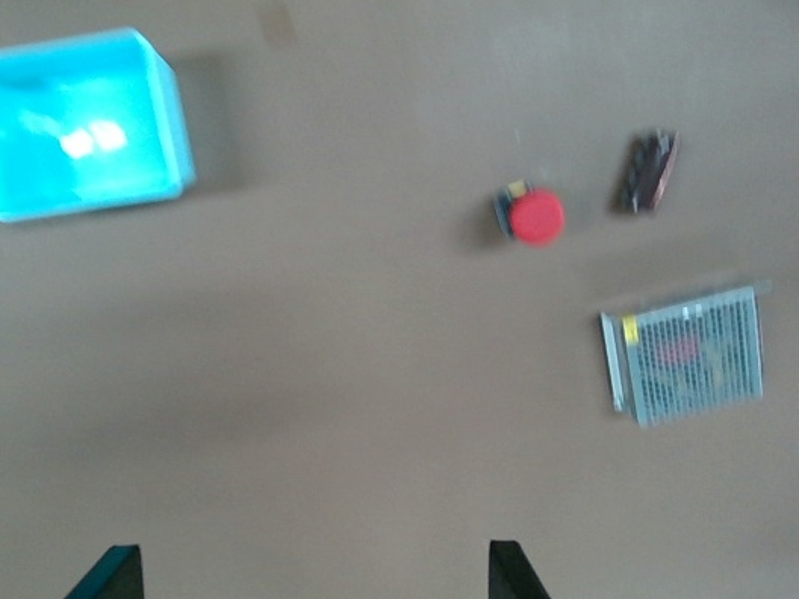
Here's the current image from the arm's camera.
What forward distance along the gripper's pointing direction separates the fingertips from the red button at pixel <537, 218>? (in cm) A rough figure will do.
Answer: 27
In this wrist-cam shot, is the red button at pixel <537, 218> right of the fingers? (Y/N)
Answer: Y
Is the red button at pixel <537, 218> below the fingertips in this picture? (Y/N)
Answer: N
